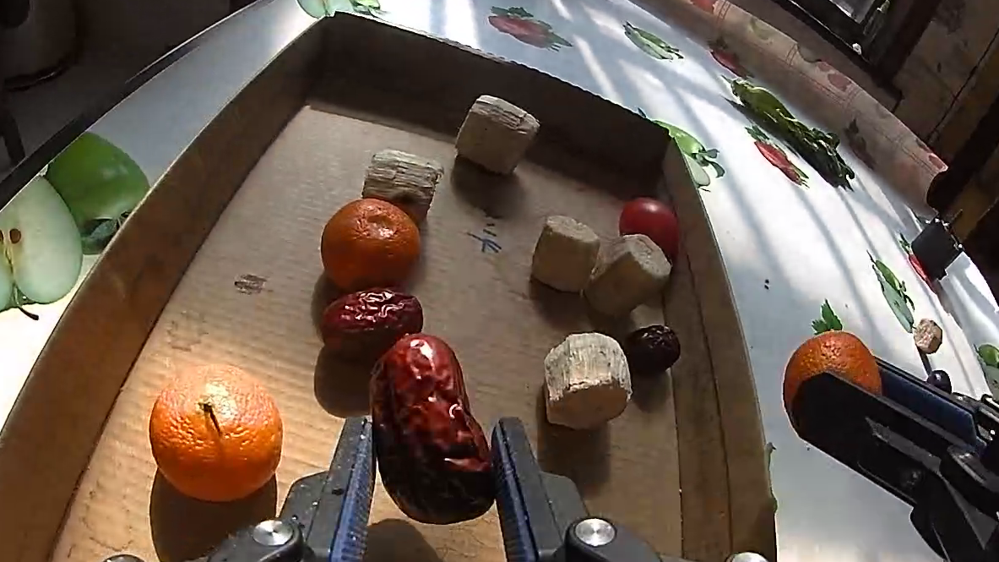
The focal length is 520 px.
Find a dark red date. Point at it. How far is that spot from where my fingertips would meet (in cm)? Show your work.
Where the fingertips would meet: pixel (432, 431), depth ≈ 13.1 cm
Dark red date: pixel (430, 429), depth ≈ 10.4 cm
Ahead = object depth - fingertip depth = 10.4 - 13.1 = -2.7 cm
Right of the fingertips ≈ 0.0 cm
Down from the fingertips ≈ -0.7 cm
Total distance = √(ahead² + right² + down²) = √((-2.7)² + 0.0² + (-0.7)²) = 2.8 cm
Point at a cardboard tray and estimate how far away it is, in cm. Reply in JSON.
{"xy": [116, 319], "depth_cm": 12.9}
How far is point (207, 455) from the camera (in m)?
0.106
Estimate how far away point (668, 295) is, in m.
0.220
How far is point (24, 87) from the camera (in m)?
1.249
